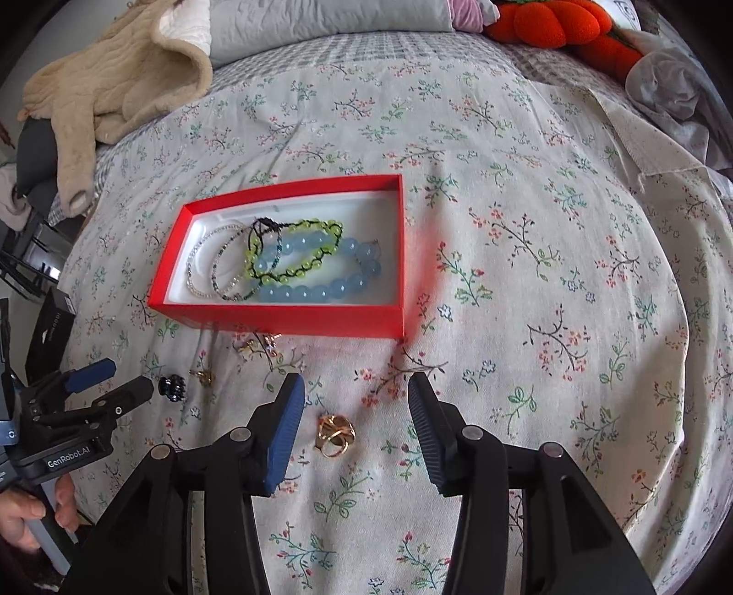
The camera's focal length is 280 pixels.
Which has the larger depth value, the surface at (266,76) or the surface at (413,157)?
the surface at (266,76)
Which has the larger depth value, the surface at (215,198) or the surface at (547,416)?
the surface at (215,198)
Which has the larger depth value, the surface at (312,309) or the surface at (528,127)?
the surface at (528,127)
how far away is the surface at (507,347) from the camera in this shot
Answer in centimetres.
16.8 cm
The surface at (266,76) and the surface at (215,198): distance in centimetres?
31.8 cm
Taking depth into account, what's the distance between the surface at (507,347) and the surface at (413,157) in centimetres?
19.2 cm
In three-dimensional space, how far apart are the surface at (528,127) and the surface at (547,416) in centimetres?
32.5 cm
